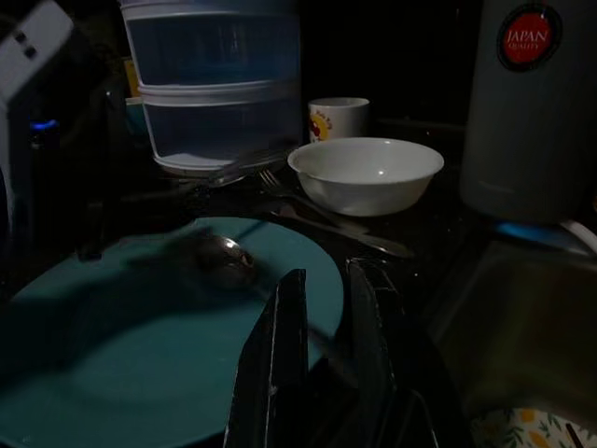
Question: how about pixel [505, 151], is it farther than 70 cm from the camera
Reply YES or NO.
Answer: NO

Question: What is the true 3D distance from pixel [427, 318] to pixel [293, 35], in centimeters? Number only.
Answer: 42.1

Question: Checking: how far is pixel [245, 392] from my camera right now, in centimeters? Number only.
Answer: 6.7

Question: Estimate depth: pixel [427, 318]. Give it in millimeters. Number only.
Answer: 261

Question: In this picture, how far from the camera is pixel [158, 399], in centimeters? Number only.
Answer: 17.4

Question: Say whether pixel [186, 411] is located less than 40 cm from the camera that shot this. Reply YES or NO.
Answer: YES

